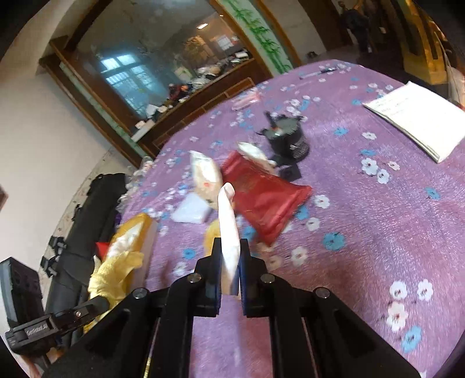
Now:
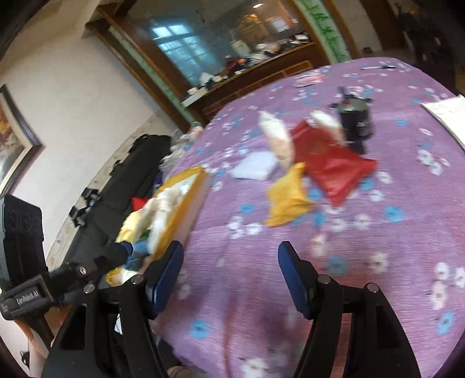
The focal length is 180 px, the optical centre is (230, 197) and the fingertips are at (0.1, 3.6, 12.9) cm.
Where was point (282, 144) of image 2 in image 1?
[207, 188]
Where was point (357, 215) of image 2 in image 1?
[294, 249]
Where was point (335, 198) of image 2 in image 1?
[268, 235]
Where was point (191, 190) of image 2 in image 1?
[138, 240]
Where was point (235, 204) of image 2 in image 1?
[179, 249]
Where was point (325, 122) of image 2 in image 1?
[252, 154]
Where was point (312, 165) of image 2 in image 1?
[242, 204]
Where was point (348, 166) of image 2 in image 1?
[279, 198]
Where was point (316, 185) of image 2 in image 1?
[249, 223]
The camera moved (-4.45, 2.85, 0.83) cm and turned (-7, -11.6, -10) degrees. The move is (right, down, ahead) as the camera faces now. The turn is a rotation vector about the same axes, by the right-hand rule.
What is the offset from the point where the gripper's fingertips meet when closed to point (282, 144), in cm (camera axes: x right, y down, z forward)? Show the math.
Same point in image 1: (207, 188)
Lens distortion: small
Without the rotation = (207, 188) rotated by (7, 11.6, 10) degrees = (247, 165)
Parallax in x = 247 - 282 = -35 px
Pixels from centre = 247 - 230 = 17 px
Depth = (focal length * move right - pixels from centre * move ahead) / parallax = (180 * (-4.45) - 17 * 0.83) / (-35) = (-801 - 14.11) / (-35) = -815.11 / (-35) = 23.3 cm
Right of the camera ~ 7.1 cm
Down from the camera ~ -7.3 cm
Offset = (right, down, depth) - fingertips = (7.1, -7.3, 23.3) - (0.1, 3.6, 12.9) = (7.0, -10.9, 10.4) cm
Would the fingertips close on that exact spot? no
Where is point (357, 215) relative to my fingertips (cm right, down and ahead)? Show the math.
Same point in image 1: (294, 249)
Lens distortion: too large to triangulate
Estimated depth ~ 15.7 cm
Right of the camera ~ 13.7 cm
Down from the camera ~ 2.0 cm
Offset = (right, down, depth) - fingertips = (13.7, 2.0, 15.7) - (0.1, 3.6, 12.9) = (13.6, -1.6, 2.8) cm
Would the fingertips close on that exact spot? no
